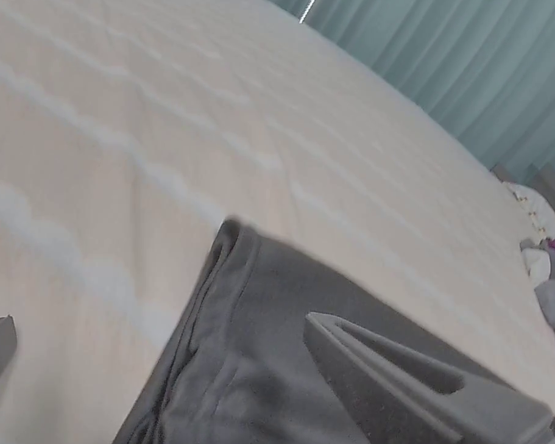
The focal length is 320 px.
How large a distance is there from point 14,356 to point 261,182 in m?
0.183

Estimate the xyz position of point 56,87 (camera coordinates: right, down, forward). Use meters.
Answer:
(-0.139, -0.087, 0.157)

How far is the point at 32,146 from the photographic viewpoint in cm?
12.3

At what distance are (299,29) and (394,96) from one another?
14.73 inches

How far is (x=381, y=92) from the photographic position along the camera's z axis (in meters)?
0.905

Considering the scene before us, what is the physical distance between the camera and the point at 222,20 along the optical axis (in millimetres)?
495

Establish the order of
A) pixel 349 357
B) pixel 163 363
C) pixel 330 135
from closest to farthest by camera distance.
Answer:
pixel 349 357 → pixel 163 363 → pixel 330 135

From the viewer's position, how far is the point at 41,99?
142 mm

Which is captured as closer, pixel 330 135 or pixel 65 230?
pixel 65 230

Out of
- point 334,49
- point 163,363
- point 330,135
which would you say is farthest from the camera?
point 334,49

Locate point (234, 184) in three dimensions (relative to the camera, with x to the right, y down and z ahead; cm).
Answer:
(-2.8, -2.4, 20.7)

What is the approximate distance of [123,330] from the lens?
111mm

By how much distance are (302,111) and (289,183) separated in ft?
0.539

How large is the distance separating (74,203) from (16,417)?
0.093m

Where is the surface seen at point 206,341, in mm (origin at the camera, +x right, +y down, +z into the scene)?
(-24, 45, 116)

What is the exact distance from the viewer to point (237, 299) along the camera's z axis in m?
0.139

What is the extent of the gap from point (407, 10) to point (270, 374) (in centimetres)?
164.6

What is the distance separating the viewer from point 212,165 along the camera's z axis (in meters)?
0.206

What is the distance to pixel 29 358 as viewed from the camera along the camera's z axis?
3.22 inches

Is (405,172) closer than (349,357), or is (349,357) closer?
(349,357)

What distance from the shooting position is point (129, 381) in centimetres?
10.3

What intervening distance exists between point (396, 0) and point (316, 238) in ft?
4.999

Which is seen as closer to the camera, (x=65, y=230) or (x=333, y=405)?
(x=65, y=230)
